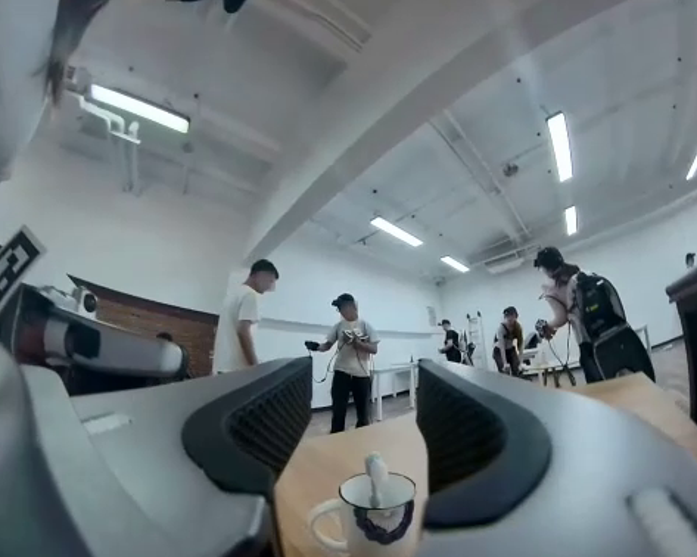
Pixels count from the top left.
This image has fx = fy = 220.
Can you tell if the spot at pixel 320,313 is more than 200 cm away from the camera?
yes
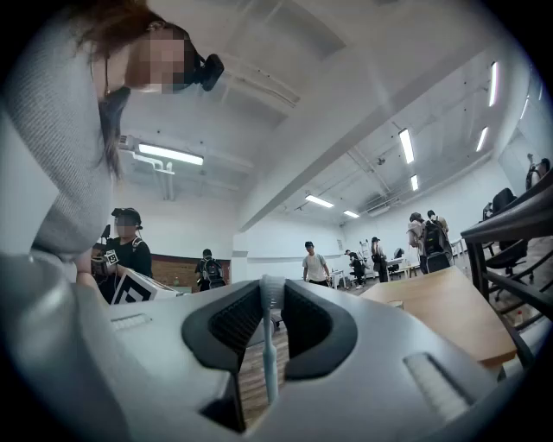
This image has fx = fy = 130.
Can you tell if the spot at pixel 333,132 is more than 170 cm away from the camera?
no
